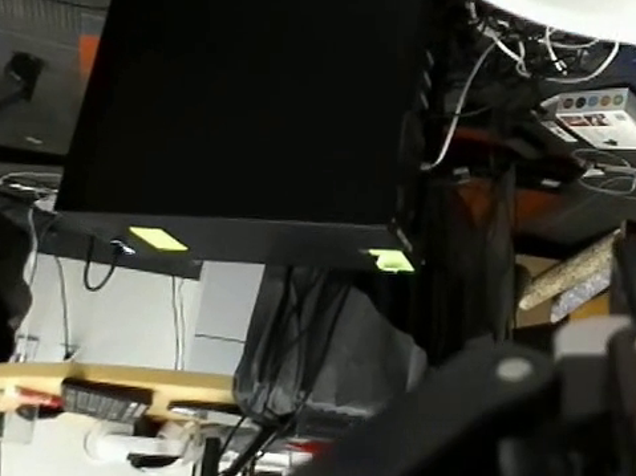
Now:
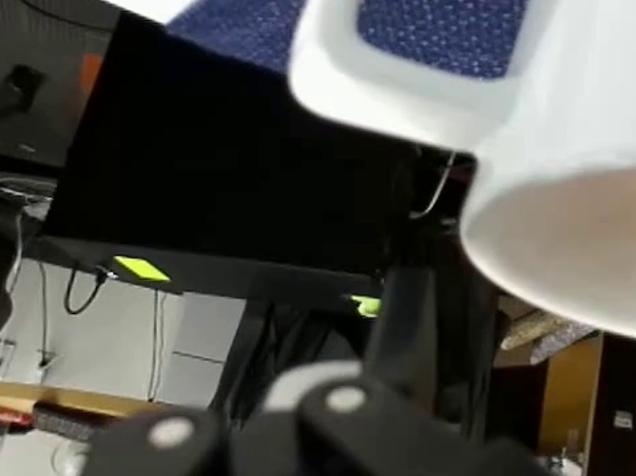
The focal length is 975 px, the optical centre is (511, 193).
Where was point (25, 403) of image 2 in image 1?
[53, 383]
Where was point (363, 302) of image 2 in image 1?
[381, 256]
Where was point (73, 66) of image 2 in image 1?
[72, 50]
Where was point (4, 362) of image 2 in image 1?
[28, 357]
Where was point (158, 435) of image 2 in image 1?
on the gripper
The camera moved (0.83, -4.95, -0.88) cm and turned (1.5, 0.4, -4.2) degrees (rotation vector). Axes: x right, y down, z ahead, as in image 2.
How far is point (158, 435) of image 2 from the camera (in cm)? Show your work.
Match in image 1: it moves with the camera, so can't triangulate
Depth ≈ 10.5 cm
